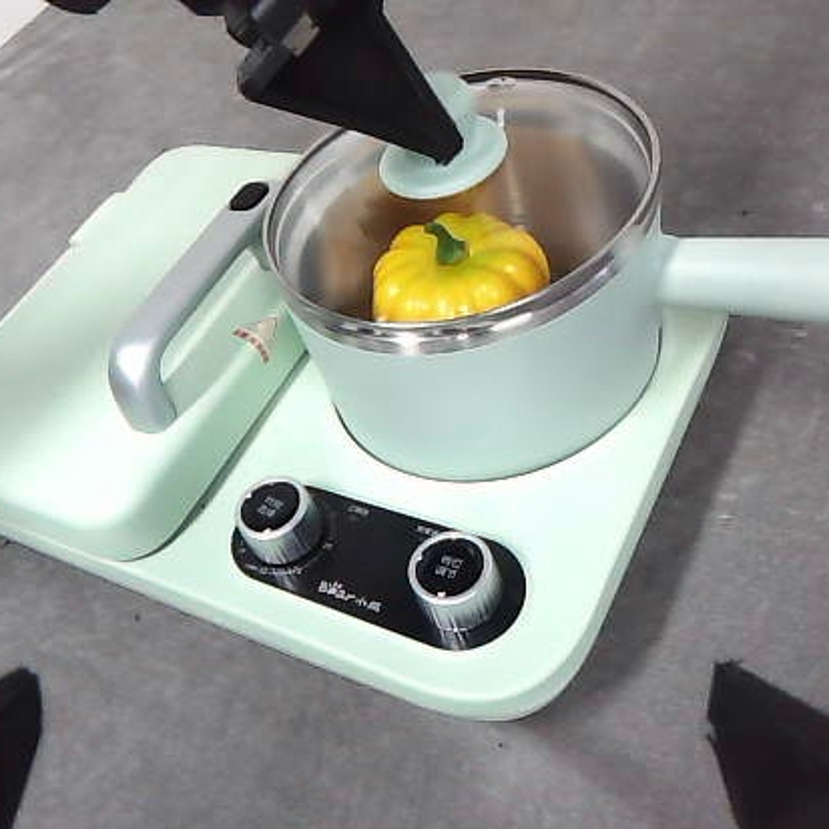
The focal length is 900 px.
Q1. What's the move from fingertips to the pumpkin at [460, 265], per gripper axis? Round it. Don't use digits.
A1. four centimetres right, then two centimetres up, then twenty-eight centimetres forward

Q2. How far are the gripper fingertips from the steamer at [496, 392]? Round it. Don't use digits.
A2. twenty-three centimetres

